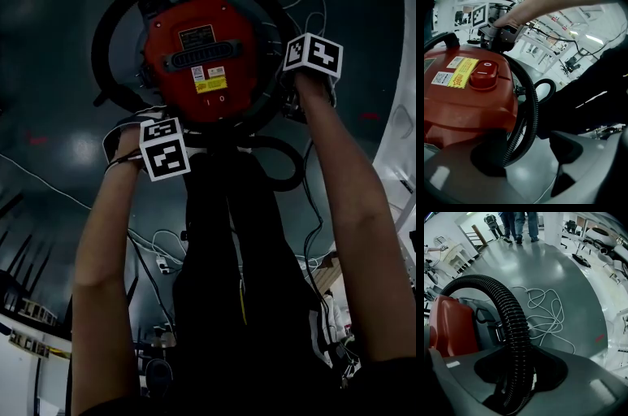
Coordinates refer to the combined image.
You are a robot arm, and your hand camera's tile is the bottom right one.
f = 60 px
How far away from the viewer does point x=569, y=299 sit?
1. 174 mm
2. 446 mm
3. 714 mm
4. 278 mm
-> 2
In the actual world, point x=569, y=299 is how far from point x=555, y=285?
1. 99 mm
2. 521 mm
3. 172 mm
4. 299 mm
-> 3
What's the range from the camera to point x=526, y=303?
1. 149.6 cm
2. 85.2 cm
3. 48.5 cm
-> 3
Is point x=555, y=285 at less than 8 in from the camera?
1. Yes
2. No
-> 2
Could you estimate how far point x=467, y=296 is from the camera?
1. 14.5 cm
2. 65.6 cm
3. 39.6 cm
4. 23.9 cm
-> 2
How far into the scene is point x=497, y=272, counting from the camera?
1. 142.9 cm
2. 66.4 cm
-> 2
